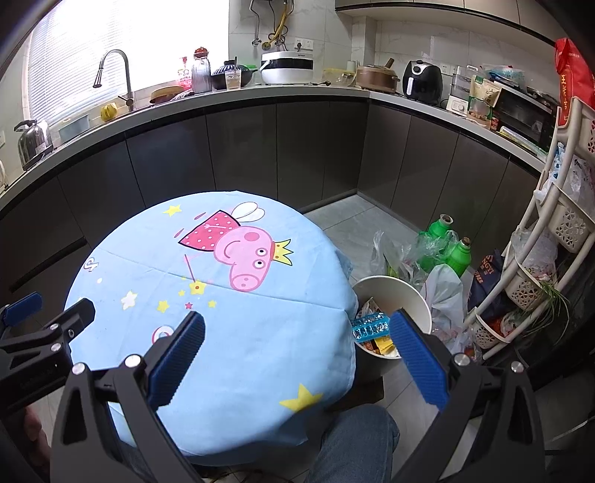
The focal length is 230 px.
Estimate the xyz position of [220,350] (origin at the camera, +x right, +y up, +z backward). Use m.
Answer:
(-0.102, -0.134, -0.264)

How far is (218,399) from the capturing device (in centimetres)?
21.3

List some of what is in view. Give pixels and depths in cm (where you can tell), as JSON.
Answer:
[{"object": "clear blue blister pack", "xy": [370, 327]}, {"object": "white basket rack", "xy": [539, 268]}, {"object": "white trash bin", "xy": [405, 294], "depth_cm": 47.3}, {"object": "light blue cartoon-pig cloth", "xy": [260, 353], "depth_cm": 26.4}]

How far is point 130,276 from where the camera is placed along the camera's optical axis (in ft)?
1.126

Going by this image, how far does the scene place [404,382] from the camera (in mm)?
708

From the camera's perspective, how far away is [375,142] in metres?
1.346

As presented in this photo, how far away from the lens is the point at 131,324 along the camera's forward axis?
0.275m

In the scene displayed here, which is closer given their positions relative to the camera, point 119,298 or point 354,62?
point 119,298

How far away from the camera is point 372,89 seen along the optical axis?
4.041 ft

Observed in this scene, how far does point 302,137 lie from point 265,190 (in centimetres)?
34.6

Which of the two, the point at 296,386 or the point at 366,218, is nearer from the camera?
the point at 296,386

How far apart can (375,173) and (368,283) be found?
1.208m

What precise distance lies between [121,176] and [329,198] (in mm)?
1272

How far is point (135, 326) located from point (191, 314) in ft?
0.912

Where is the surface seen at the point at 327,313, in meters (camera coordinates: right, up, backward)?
(0.041, -0.093, -0.310)

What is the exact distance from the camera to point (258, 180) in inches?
43.98

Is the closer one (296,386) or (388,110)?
(296,386)

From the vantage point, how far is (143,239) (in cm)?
42.3
